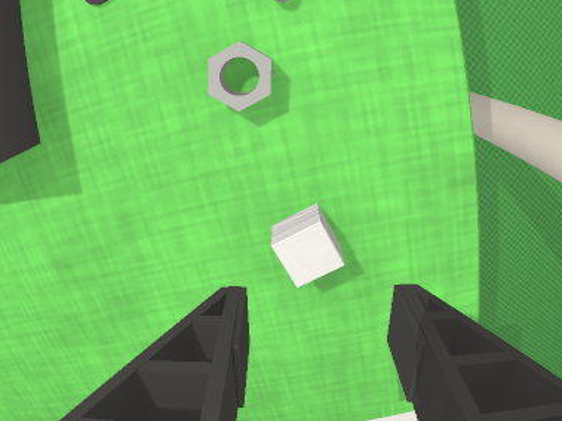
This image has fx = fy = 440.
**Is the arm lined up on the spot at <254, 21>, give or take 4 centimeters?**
No

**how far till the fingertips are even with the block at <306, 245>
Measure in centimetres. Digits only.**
12.0

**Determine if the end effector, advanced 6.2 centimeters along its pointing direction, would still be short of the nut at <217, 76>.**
Yes

